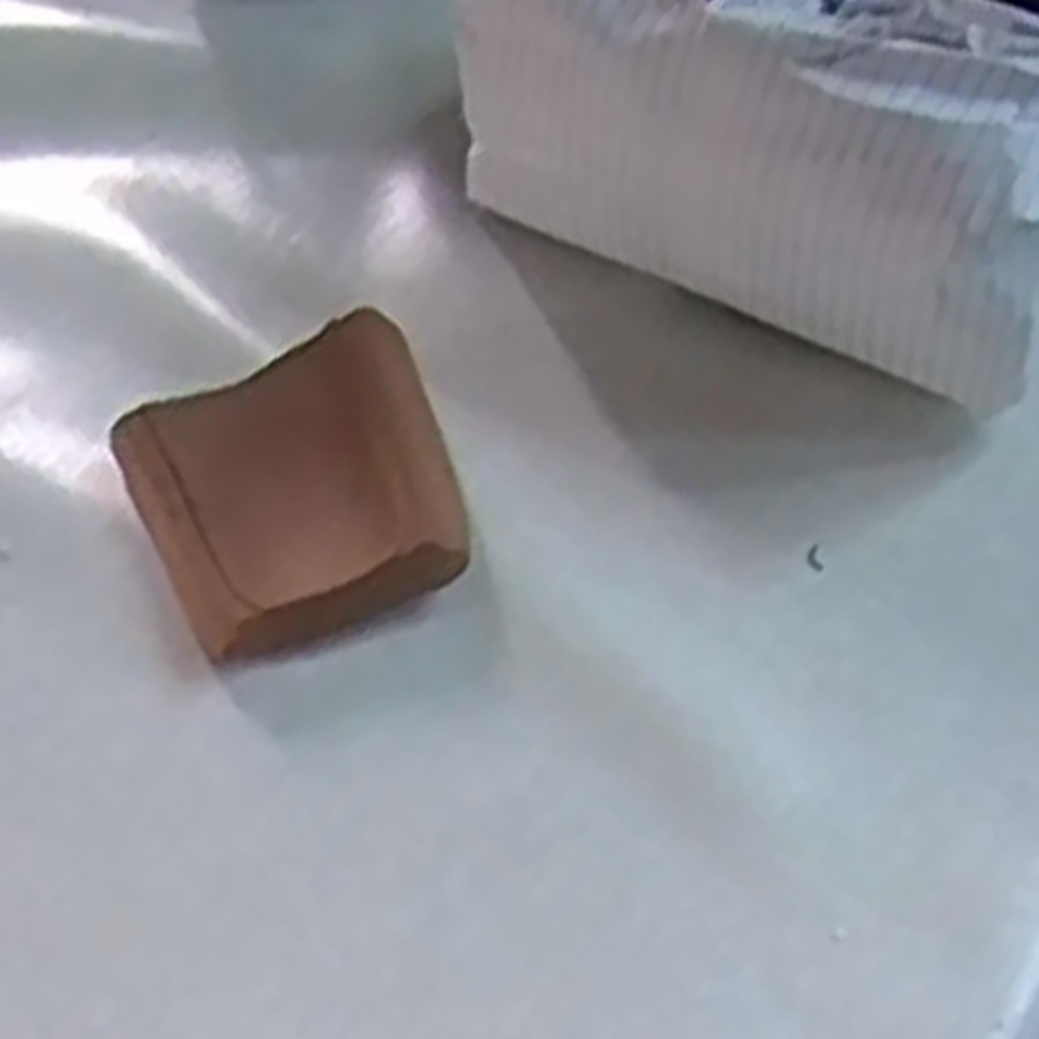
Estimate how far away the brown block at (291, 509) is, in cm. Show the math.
Opposite edges: (158, 557), (441, 432)
Physical size: about 8.8 cm
Size in pixels = sqrt((441 - 158)^2 + (557 - 432)^2) = 309 px
Focal length: about 1650 px
Depth = focal length * physical size / size in pixels = 1650 * 8.8 / 309 = 47.0 cm
